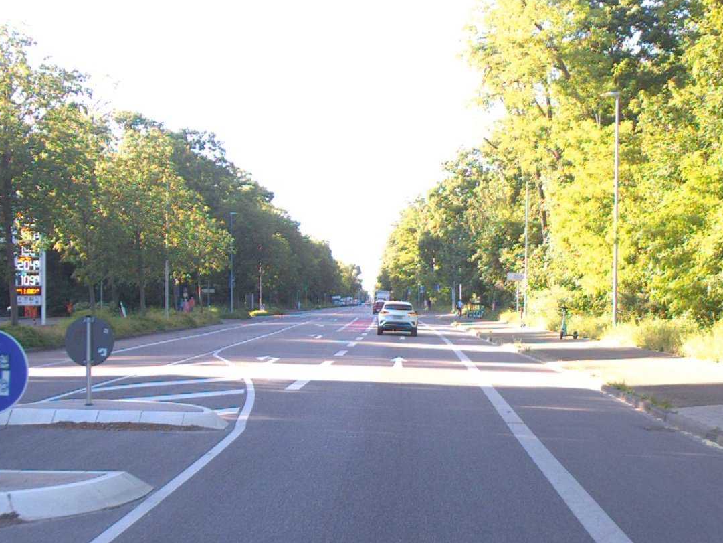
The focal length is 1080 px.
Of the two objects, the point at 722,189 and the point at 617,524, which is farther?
the point at 722,189

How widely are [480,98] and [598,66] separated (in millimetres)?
10213

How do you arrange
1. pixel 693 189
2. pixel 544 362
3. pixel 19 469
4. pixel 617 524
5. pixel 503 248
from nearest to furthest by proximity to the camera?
pixel 617 524, pixel 19 469, pixel 544 362, pixel 693 189, pixel 503 248

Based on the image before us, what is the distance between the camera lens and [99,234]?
47013mm

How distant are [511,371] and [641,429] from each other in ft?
33.7

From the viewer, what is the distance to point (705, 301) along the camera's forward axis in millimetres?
29642

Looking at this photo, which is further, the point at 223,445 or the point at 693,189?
the point at 693,189

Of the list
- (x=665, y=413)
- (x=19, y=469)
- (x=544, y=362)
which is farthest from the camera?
(x=544, y=362)

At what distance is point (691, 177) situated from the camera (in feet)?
96.9

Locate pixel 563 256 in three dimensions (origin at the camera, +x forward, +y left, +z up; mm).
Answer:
(51556, -9742, 664)

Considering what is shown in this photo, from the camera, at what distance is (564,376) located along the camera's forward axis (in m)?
22.4

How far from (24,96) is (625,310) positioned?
915 inches

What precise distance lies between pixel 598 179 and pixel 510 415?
1149 inches

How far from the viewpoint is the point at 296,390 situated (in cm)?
1829

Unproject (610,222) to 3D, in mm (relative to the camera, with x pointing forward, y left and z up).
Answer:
(39105, -9140, 1719)

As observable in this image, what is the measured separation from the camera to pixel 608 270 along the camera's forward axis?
42.6 m

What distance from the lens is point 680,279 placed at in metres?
32.1

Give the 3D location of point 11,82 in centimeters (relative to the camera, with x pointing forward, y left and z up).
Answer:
(3504, 1105, 570)

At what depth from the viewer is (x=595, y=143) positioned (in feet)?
140

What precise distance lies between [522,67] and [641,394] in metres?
35.5

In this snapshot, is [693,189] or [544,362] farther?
[693,189]

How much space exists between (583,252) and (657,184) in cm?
1058

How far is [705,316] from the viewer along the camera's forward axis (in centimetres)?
2964
